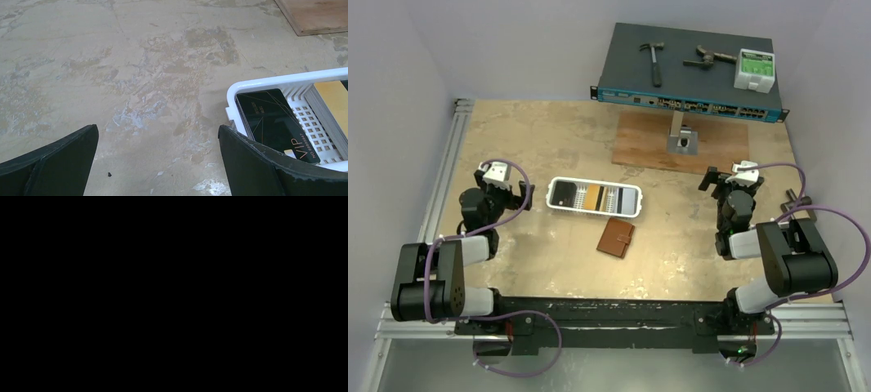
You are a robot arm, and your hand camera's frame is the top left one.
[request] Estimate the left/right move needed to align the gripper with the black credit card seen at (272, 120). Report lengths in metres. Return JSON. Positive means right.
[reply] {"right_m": 0.116}
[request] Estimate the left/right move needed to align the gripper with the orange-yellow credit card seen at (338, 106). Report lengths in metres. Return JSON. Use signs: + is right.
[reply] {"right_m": 0.195}
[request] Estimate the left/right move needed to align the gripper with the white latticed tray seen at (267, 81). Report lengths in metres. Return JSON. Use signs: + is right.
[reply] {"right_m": 0.120}
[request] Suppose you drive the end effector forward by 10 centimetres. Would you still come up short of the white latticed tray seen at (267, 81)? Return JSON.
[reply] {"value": false}
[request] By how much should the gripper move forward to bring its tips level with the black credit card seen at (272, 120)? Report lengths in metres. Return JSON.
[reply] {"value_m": 0.040}
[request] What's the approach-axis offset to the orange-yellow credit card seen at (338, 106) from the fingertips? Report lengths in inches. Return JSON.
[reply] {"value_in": 2.3}
